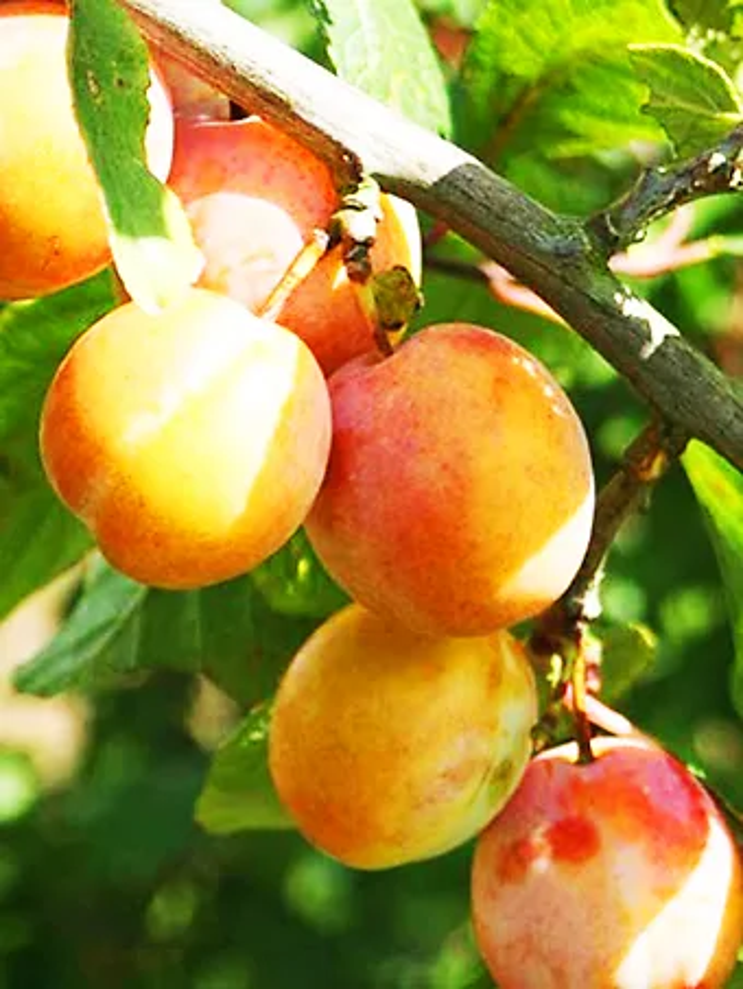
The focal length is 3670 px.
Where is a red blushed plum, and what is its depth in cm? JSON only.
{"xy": [453, 483], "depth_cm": 45.7}
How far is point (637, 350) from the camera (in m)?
0.473
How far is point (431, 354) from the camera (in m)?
0.463
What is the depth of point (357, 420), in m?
0.462
